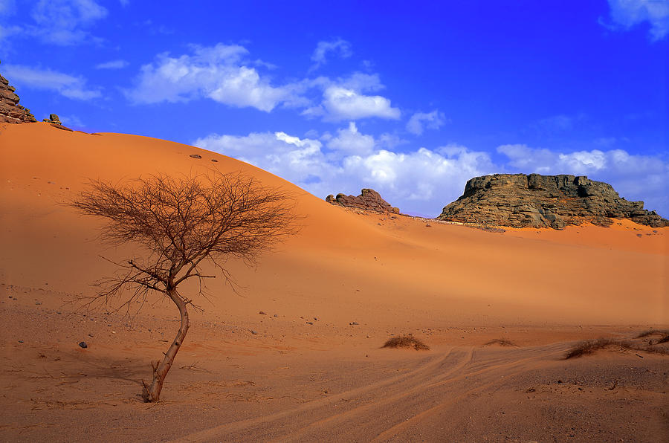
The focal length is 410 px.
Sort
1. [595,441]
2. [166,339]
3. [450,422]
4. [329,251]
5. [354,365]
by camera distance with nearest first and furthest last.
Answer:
[595,441] → [450,422] → [354,365] → [166,339] → [329,251]

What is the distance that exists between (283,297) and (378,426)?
1136 cm

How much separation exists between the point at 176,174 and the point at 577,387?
25925mm

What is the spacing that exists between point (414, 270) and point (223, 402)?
18537 mm

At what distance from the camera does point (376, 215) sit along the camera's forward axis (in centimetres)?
3850

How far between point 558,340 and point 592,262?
66.8 ft

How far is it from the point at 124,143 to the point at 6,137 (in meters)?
7.09

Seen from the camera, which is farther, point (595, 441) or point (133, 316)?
point (133, 316)

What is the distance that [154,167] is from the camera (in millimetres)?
27281

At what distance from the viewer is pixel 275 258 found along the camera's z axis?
21.2 metres

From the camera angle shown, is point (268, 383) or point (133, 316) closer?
point (268, 383)

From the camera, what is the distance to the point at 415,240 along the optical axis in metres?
32.8

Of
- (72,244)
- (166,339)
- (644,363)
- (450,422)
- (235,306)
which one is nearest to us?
(450,422)

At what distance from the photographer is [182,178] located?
26828mm

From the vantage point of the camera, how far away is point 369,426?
5.07 m

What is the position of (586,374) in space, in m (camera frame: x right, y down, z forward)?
(4.09, 2.49, 6.61)

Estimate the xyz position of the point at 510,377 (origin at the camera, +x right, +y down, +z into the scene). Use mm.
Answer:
(3098, 2758, 7172)

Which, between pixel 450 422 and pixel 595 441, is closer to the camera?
pixel 595 441

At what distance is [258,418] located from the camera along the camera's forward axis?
18.0 feet

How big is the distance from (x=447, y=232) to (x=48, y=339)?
1256 inches

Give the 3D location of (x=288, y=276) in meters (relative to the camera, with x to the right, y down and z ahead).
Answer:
(-2.15, 2.53, 18.83)

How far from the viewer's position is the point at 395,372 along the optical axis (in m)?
8.35

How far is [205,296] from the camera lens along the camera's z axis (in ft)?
50.2
